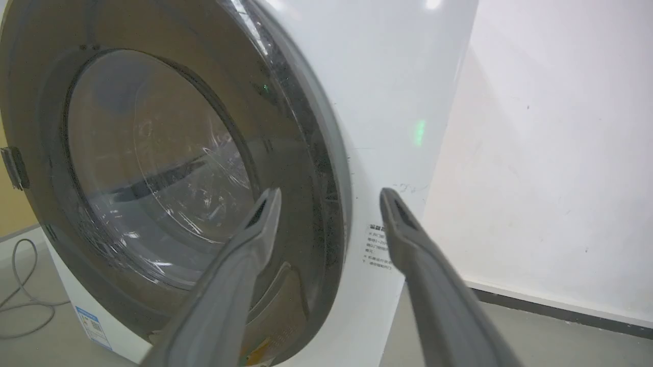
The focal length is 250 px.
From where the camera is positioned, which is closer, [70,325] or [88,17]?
[88,17]

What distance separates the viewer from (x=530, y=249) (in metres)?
0.695

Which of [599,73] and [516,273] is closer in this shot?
[599,73]

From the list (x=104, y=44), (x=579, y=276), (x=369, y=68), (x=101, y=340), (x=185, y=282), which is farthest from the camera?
(x=579, y=276)

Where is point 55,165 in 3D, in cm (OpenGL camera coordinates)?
(-37.9, 2.3, -33.1)

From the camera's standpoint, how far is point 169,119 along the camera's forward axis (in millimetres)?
299

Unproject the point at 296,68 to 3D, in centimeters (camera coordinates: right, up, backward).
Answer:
(-2.1, 8.3, -18.1)

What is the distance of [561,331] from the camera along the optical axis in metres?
0.706

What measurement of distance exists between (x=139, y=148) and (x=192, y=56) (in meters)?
0.212

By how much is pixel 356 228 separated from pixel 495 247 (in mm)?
688

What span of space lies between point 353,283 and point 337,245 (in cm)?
7.7

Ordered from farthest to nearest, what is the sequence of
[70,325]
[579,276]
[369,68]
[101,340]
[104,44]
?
[579,276]
[70,325]
[101,340]
[104,44]
[369,68]

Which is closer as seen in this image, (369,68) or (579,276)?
(369,68)

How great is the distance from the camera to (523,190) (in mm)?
649

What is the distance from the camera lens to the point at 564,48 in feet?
1.718

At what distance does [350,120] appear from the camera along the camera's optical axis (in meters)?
0.208

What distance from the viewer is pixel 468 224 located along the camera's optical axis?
71.9 cm

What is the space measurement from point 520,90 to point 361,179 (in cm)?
60.0

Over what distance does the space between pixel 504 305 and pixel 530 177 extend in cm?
43.4

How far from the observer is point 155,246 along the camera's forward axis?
0.377m

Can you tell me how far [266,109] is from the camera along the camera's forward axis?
191 mm

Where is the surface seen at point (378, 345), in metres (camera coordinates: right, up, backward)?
(0.062, -0.192, -0.288)

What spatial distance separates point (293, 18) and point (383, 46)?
0.075 metres
